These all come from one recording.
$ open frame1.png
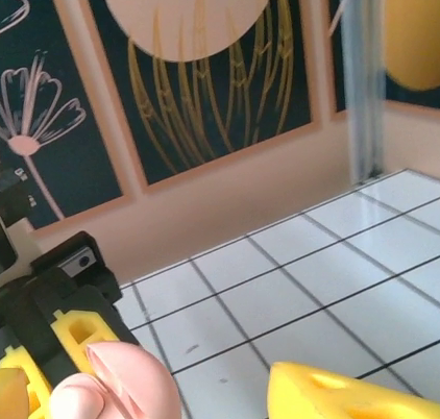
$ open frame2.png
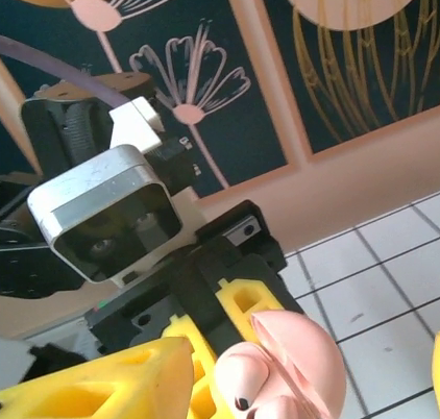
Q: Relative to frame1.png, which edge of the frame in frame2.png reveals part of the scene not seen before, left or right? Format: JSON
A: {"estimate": "left"}
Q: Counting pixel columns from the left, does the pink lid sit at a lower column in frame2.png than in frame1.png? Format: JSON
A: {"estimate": "no"}
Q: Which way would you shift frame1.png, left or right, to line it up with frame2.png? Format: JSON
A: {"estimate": "right"}
